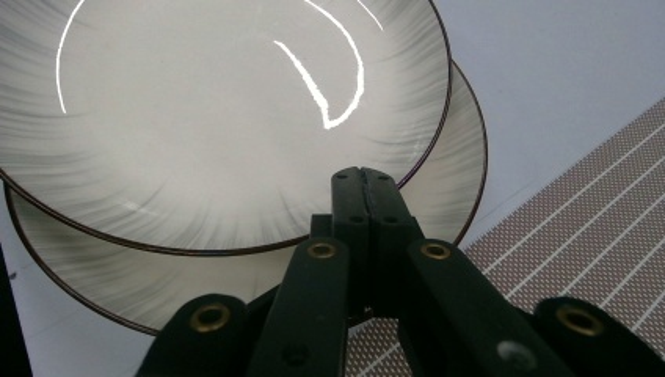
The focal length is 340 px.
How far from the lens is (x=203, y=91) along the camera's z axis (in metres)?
0.184

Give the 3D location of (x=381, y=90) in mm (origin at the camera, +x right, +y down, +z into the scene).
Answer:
(28, -55, 191)

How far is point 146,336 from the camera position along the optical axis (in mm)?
125

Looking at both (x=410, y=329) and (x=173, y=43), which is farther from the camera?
(x=173, y=43)

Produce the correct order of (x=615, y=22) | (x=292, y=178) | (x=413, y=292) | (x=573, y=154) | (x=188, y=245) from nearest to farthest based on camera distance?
(x=413, y=292)
(x=188, y=245)
(x=292, y=178)
(x=573, y=154)
(x=615, y=22)

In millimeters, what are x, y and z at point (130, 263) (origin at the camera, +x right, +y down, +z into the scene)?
(-70, 26, 118)

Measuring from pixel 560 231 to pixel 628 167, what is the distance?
6.5 cm

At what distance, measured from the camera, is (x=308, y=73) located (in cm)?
19.7

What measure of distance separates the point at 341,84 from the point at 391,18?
0.056 metres

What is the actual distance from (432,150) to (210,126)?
11.0 cm

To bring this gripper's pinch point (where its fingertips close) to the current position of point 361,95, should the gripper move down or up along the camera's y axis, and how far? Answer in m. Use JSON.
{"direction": "up", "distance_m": 0.059}

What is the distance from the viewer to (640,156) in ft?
0.614

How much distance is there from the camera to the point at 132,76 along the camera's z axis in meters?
0.185

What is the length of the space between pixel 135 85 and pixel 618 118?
0.278 metres

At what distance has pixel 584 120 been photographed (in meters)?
0.200

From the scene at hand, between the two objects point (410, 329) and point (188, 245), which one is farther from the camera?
point (188, 245)

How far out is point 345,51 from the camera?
0.206 m

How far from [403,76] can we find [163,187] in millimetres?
137

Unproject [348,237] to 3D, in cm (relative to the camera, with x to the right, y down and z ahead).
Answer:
(0.4, 1.2, 7.9)

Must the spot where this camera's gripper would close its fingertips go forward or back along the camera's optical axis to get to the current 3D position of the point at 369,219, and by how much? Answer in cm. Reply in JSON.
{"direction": "back", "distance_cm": 3.0}

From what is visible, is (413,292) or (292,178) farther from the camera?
(292,178)

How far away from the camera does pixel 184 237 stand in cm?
13.7

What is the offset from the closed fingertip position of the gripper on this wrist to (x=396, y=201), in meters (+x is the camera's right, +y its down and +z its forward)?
(0.008, -0.003, -0.024)

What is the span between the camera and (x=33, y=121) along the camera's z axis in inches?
6.18

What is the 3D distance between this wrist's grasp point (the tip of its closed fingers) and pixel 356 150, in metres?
0.067

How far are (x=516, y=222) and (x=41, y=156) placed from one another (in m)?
0.213

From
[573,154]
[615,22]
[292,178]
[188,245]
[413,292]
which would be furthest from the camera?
[615,22]
